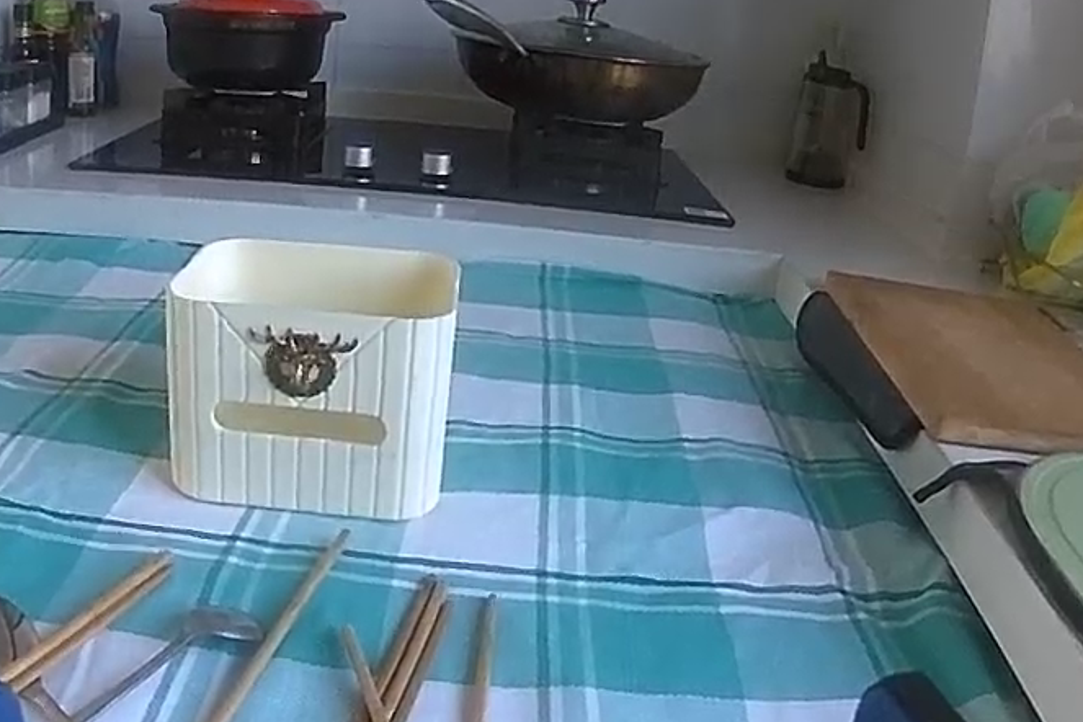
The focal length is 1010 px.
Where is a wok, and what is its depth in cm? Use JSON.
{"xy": [580, 69], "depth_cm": 108.5}
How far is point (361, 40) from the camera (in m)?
1.475
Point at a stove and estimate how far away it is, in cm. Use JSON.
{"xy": [562, 164], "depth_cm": 118.3}
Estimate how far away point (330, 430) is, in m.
0.556
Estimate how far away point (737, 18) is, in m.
1.413
